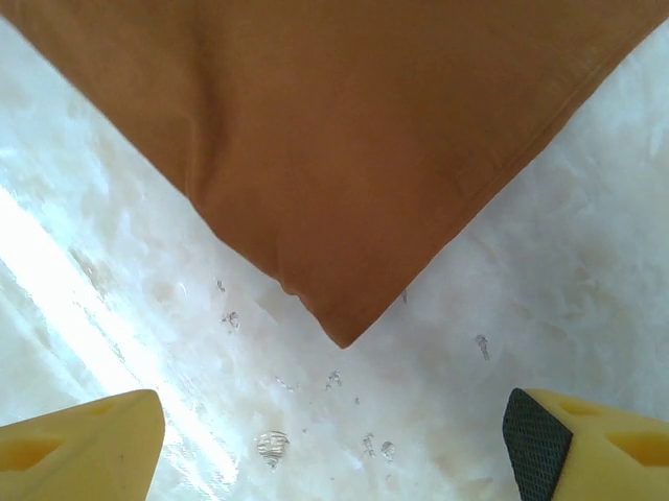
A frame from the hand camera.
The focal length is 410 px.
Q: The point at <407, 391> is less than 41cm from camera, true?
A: yes
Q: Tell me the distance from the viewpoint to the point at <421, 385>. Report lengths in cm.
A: It's roughly 20.4cm from the lens.
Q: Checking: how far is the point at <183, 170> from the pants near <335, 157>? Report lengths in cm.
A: approx 6.1cm
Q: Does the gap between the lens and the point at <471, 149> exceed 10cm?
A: yes
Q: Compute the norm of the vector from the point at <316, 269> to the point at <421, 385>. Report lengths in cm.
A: Estimated: 9.1cm.
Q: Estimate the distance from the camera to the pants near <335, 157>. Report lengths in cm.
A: Close to 15.9cm.
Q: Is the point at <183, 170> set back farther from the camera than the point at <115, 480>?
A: yes
